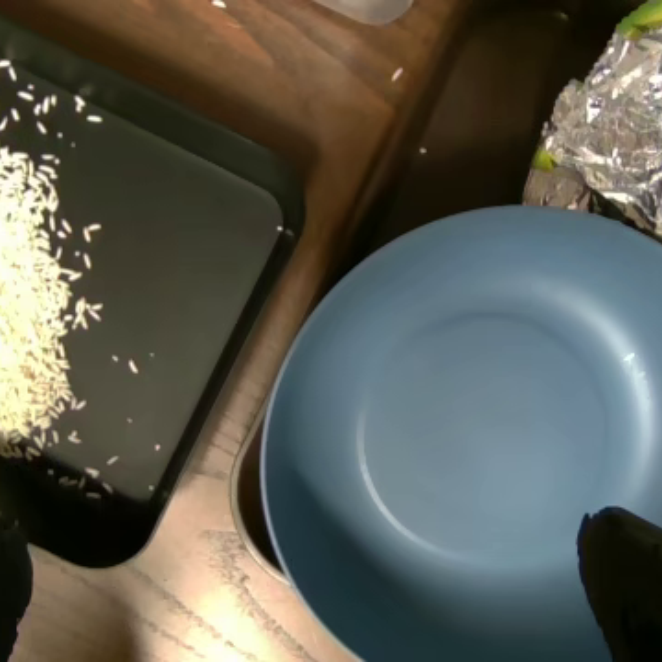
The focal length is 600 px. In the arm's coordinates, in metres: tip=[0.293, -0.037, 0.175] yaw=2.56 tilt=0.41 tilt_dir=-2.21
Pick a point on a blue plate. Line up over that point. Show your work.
Blue plate: at (523, 387)
Going straight down, the gripper lands at: (289, 401)
Error right in the image ≈ 0.108 m
Error up in the image ≈ 0.001 m
Image right, in the arm's axes = (cos(yaw), sin(yaw)) = (cos(2.56), sin(2.56)) = (-0.836, 0.549)
Image up, in the arm's axes = (-sin(yaw), cos(yaw)) = (-0.549, -0.836)
Move = error right * image right + error up * image up = 0.108 * (-0.836, 0.549) + 0.001 * (-0.549, -0.836) = (-0.091, 0.058) m
Target = tip + move = (0.293, -0.037) + (-0.091, 0.058) = (0.202, 0.021) m
Distance to move = sqrt((-0.091)^2 + 0.058^2) = 0.108 m
Lined up to begin with (within 0.02 m)? 0.108 >= 0.02, so no
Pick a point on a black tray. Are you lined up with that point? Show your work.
Black tray: at (188, 192)
Going straight down, the gripper lands at: (289, 401)
Error right in the image ≈ -0.047 m
Error up in the image ≈ 0.089 m
Image right, in the arm's axes = (cos(yaw), sin(yaw)) = (cos(2.56), sin(2.56)) = (-0.836, 0.549)
Image up, in the arm's axes = (-sin(yaw), cos(yaw)) = (-0.549, -0.836)
Move = error right * image right + error up * image up = -0.047 * (-0.836, 0.549) + 0.089 * (-0.549, -0.836) = (-0.010, -0.100) m
Target = tip + move = (0.293, -0.037) + (-0.010, -0.100) = (0.283, -0.137) m
Distance to move = sqrt((-0.010)^2 + (-0.100)^2) = 0.100 m
Lined up (within 0.02 m)? 0.100 >= 0.02, so no
